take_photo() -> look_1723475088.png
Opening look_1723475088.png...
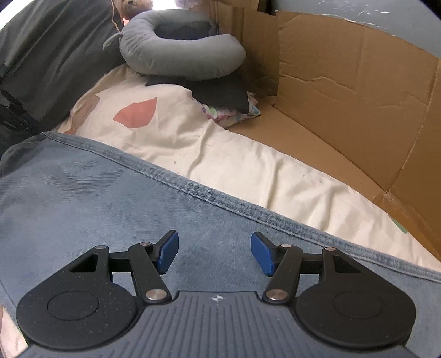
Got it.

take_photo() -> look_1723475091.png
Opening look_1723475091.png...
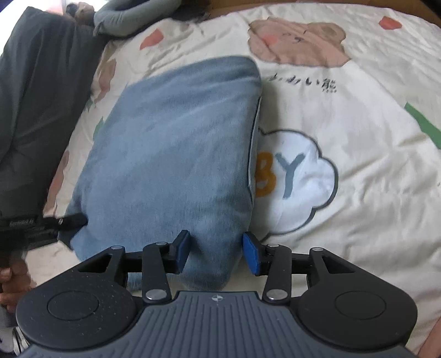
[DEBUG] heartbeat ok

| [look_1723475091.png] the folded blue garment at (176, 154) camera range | 176 millimetres |
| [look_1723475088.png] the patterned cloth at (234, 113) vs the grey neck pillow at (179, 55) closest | the grey neck pillow |
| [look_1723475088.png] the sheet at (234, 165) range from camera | 248 millimetres |
